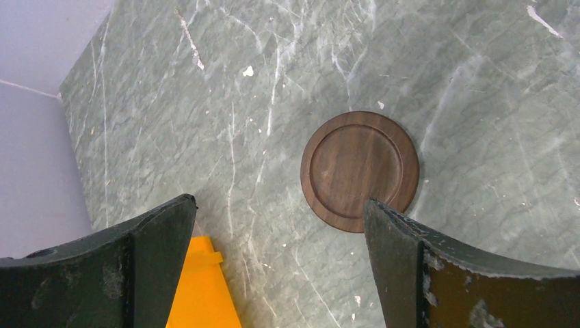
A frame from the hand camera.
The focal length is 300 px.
In this image, the dark brown coaster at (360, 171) sits on the gripper's right.
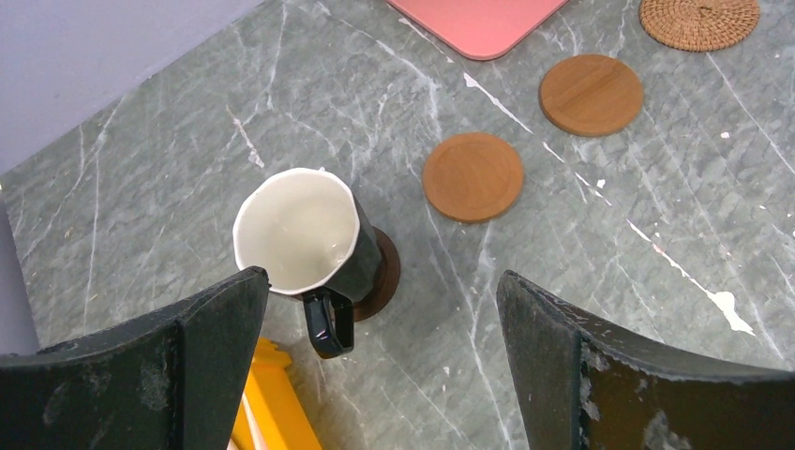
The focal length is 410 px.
In this image, the dark brown cup sits on the gripper's left.
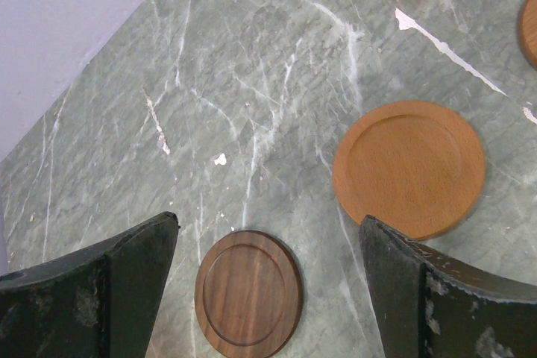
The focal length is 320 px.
In this image, the orange coaster at (409, 168) sits on the gripper's right.
